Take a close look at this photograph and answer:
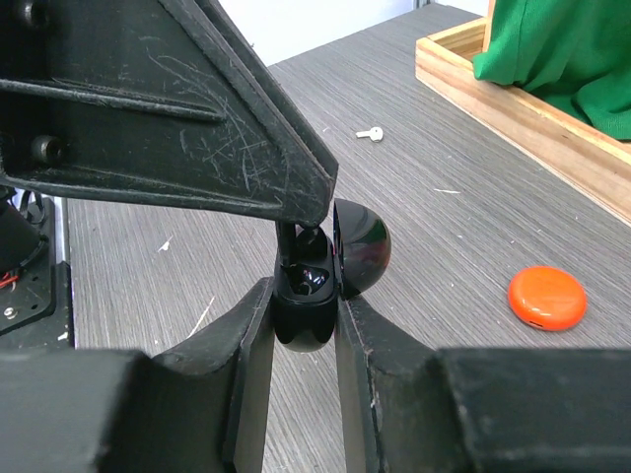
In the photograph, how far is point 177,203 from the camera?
9.8 cm

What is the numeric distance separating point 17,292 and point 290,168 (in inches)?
16.15

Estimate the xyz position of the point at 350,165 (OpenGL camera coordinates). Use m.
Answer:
(0.045, 0.086, -0.438)

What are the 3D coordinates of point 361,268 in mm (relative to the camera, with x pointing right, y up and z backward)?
(15, -8, -114)

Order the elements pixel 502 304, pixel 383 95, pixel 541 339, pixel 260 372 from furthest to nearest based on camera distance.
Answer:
pixel 383 95 → pixel 502 304 → pixel 541 339 → pixel 260 372

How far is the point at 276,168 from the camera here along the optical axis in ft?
0.311

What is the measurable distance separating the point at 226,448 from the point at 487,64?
40.3 centimetres

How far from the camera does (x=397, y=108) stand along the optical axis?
0.499 metres

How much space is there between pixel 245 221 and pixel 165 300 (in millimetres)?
111

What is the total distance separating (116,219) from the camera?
446 millimetres

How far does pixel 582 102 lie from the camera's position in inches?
16.09

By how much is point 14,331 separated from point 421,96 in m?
0.527

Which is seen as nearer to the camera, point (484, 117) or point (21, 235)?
point (21, 235)

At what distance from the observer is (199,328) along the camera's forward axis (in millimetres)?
326

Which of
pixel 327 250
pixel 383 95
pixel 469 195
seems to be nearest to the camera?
pixel 327 250

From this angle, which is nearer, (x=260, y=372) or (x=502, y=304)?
(x=260, y=372)

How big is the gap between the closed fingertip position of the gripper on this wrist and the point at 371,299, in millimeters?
177

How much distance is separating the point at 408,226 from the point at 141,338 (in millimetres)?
257

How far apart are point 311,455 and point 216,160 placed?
0.720 ft

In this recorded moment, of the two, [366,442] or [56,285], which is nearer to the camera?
[366,442]

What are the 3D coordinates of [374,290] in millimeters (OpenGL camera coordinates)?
(53, -41, -322)

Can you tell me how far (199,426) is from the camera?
0.056 meters

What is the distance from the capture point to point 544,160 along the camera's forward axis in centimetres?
37.9

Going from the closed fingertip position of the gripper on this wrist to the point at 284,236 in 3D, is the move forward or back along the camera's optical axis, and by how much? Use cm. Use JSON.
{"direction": "back", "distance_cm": 2.8}

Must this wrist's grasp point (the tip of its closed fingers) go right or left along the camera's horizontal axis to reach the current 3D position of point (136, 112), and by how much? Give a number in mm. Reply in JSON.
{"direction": "left", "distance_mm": 38}

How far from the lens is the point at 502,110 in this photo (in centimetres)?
40.7

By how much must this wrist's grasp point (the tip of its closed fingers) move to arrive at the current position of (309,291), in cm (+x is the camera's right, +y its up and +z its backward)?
(0.2, 0.3, 3.2)
